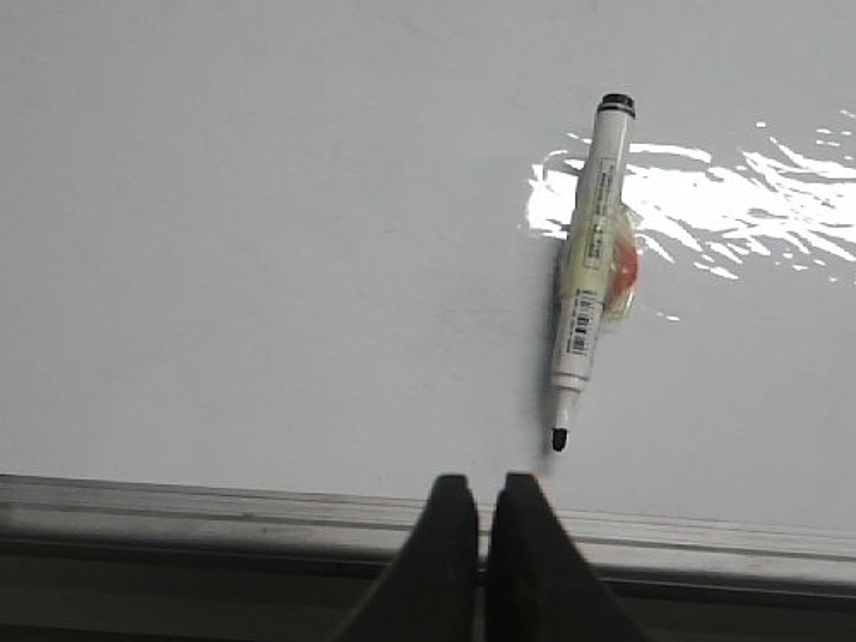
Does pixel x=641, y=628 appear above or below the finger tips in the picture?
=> Below
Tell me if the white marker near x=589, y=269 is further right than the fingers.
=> Yes
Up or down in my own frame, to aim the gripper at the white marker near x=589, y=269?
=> down
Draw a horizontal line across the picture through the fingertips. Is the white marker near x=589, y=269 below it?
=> No
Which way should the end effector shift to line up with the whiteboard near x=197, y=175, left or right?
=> left
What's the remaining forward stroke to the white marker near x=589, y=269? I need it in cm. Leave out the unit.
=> 19.2
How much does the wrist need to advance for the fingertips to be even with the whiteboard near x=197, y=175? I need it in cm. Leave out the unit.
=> 23.1
